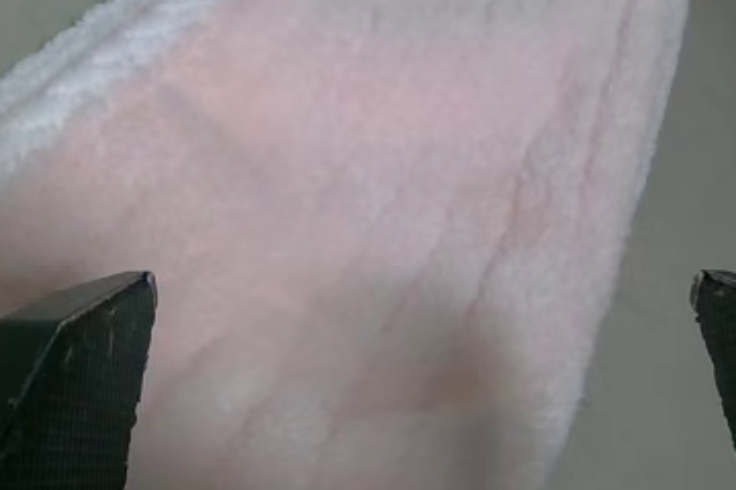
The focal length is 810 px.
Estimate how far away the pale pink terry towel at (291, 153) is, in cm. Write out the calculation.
Actual span ≈ 12.3 cm
Endpoints: (47, 47), (610, 291)
Span in the image = √((610 − 47)² + (291 − 47)²) = 614 px
Depth = focal length × actual span ÷ span in the image = 810 × 12.3 ÷ 614 = 16.2 cm
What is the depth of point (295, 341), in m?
0.130
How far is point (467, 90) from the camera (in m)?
0.179
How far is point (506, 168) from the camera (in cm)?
17.2
